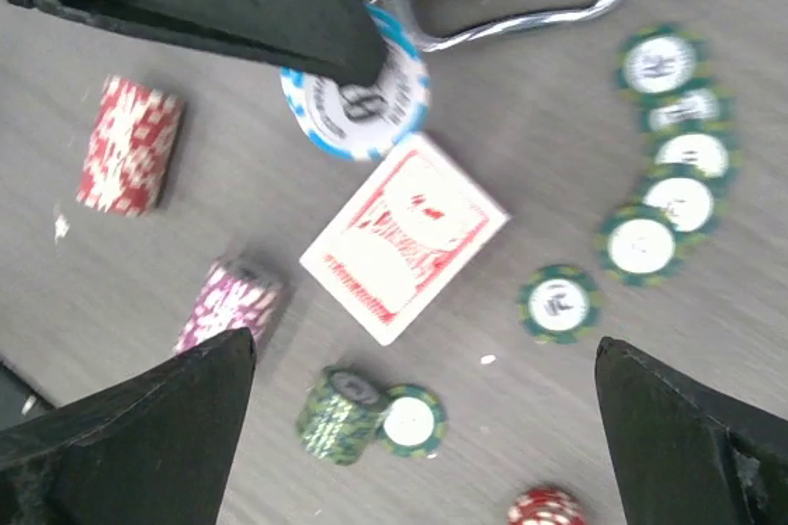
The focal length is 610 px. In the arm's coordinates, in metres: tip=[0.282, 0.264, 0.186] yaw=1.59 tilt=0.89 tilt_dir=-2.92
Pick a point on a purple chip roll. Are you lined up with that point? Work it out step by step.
Purple chip roll: at (240, 294)
Spot straight below the gripper: (504, 307)
Gap right in the image ~ -0.130 m
Gap up in the image ~ 0.006 m
Image right, in the arm's axes = (cos(yaw), sin(yaw)) = (cos(1.59), sin(1.59)) = (-0.019, 1.000)
Image up, in the arm's axes = (-sin(yaw), cos(yaw)) = (-1.000, -0.019)
Move = gap right * image right + gap up * image up = -0.130 * (-0.019, 1.000) + 0.006 * (-1.000, -0.019) = (-0.004, -0.130) m
Goal = tip + move = (0.282, 0.264) + (-0.004, -0.130) = (0.278, 0.134) m
Length of the move = sqrt((-0.004)**2 + (-0.130)**2) = 0.130 m
Lined up (within 0.02 m)? 0.130 >= 0.02, so no
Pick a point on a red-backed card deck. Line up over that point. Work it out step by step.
Red-backed card deck: at (417, 219)
Spot straight below the gripper: (504, 307)
Gap right in the image ~ -0.041 m
Gap up in the image ~ 0.044 m
Image right, in the arm's axes = (cos(yaw), sin(yaw)) = (cos(1.59), sin(1.59)) = (-0.019, 1.000)
Image up, in the arm's axes = (-sin(yaw), cos(yaw)) = (-1.000, -0.019)
Move = gap right * image right + gap up * image up = -0.041 * (-0.019, 1.000) + 0.044 * (-1.000, -0.019) = (-0.043, -0.042) m
Goal = tip + move = (0.282, 0.264) + (-0.043, -0.042) = (0.239, 0.222) m
Length of the move = sqrt((-0.043)**2 + (-0.042)**2) = 0.060 m
Already lined up (within 0.02 m)? 0.060 >= 0.02, so no
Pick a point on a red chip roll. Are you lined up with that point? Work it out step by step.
Red chip roll: at (132, 138)
Spot straight below the gripper: (504, 307)
Gap right in the image ~ -0.193 m
Gap up in the image ~ 0.088 m
Image right, in the arm's axes = (cos(yaw), sin(yaw)) = (cos(1.59), sin(1.59)) = (-0.019, 1.000)
Image up, in the arm's axes = (-sin(yaw), cos(yaw)) = (-1.000, -0.019)
Move = gap right * image right + gap up * image up = -0.193 * (-0.019, 1.000) + 0.088 * (-1.000, -0.019) = (-0.084, -0.195) m
Goal = tip + move = (0.282, 0.264) + (-0.084, -0.195) = (0.198, 0.069) m
Length of the move = sqrt((-0.084)**2 + (-0.195)**2) = 0.212 m
Lined up (within 0.02 m)? 0.212 >= 0.02, so no
